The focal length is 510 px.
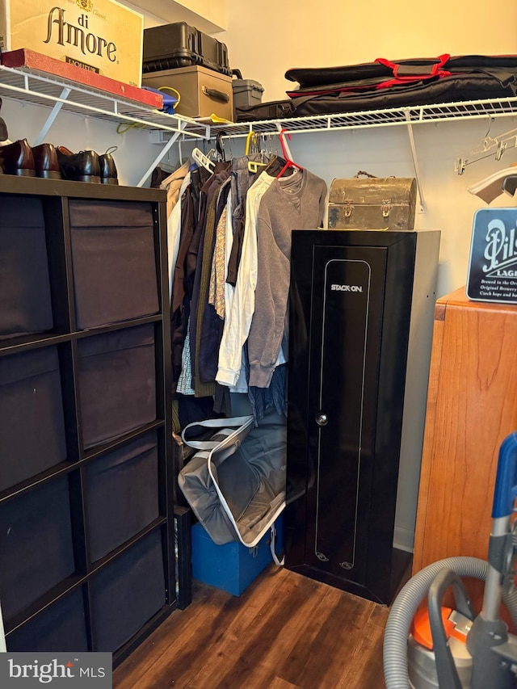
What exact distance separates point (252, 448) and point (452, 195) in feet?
4.45

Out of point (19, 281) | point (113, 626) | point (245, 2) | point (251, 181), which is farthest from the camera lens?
point (245, 2)

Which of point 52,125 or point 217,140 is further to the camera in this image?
point 217,140

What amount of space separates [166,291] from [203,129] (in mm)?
915

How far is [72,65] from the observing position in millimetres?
1436

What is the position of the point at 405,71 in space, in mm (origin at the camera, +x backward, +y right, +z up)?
(-1764, 503, 936)

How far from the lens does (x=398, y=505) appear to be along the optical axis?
90.4 inches

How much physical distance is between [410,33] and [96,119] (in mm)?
1272

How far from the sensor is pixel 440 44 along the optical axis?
1.98m

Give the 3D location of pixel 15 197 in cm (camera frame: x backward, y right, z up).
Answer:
(-123, -58, 35)

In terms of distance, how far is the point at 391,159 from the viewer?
7.09 ft

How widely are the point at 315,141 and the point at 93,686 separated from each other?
218 centimetres

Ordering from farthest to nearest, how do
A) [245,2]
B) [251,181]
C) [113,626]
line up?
[245,2], [251,181], [113,626]

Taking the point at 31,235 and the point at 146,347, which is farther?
the point at 146,347

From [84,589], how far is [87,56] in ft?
5.10

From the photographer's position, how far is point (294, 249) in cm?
187

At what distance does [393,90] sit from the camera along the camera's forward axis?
1.78 metres

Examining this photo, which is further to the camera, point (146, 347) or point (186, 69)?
point (186, 69)

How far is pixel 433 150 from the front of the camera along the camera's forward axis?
2.07 m

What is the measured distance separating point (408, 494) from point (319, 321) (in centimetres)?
95

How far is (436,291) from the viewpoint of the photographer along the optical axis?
2135mm

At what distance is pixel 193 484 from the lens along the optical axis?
190cm

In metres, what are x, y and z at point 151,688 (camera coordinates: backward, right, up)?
(-1.58, -0.33, -1.06)
